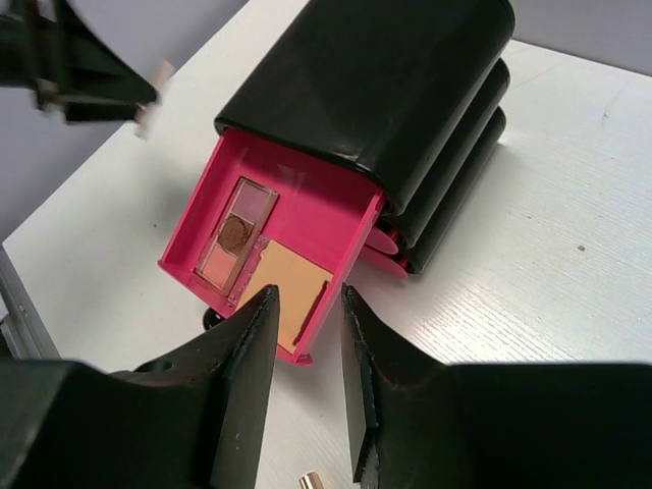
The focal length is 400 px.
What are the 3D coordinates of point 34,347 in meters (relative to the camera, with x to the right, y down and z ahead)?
(-0.410, 0.136, 0.553)

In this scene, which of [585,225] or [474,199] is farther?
[474,199]

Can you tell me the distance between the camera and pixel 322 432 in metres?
0.381

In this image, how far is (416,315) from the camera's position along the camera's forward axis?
40.1 centimetres

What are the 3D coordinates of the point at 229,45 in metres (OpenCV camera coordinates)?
(-0.174, -0.370, 0.715)

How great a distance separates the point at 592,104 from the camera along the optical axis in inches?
17.19

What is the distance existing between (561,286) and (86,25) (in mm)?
488

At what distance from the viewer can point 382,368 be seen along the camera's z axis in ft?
0.248

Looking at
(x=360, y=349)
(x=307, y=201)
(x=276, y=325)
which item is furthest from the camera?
(x=307, y=201)

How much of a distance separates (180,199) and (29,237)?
303mm

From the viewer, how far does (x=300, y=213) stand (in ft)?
1.133

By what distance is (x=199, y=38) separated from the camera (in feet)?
2.502

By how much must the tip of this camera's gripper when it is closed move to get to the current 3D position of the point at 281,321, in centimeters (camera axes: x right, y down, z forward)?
(-2.8, 3.8, 15.8)

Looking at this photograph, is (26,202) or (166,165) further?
(26,202)

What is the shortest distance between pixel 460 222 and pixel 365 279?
0.120 meters

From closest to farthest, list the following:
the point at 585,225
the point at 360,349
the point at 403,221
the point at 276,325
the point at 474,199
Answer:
the point at 360,349
the point at 276,325
the point at 403,221
the point at 585,225
the point at 474,199

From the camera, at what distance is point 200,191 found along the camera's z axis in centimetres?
36.7

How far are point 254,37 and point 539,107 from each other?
19.47 inches

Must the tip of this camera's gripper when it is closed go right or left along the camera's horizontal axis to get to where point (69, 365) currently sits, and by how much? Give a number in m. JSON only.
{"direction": "left", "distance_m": 0.016}

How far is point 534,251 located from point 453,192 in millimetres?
99

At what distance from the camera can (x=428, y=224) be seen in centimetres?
37.4

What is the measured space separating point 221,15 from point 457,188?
64.3cm

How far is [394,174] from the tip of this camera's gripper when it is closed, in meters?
0.157

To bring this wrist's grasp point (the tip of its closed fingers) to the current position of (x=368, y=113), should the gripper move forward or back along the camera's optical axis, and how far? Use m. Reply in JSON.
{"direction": "forward", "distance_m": 0.140}

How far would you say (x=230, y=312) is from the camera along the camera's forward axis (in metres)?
0.326

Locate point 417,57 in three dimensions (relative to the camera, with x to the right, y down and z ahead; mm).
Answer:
(68, -145, 297)

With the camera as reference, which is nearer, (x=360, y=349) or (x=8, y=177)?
(x=360, y=349)
